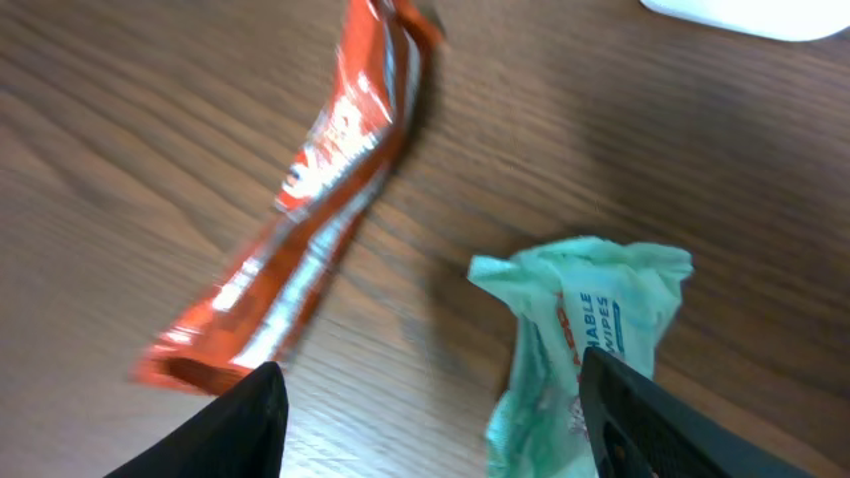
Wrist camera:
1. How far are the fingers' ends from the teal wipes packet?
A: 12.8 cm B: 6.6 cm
B
